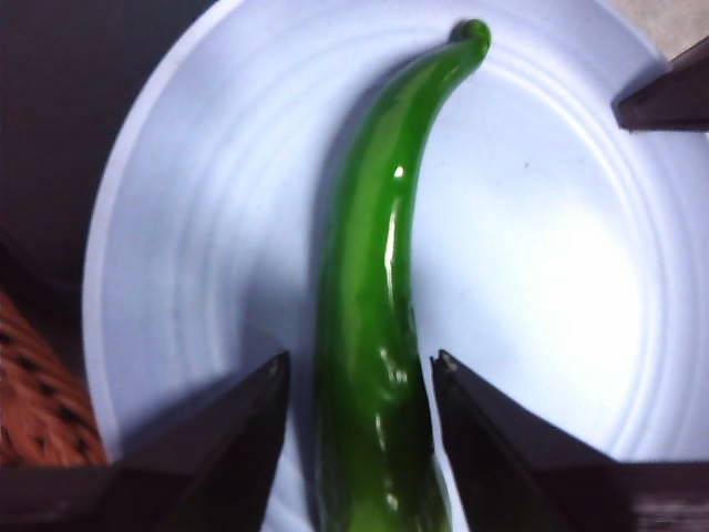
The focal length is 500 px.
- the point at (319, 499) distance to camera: 5 in.
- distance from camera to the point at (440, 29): 6 in.
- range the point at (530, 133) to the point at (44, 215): 7 in.
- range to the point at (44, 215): 7 in.
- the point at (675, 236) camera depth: 7 in.
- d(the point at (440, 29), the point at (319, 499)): 6 in.
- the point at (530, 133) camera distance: 7 in.
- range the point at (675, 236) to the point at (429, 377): 4 in.
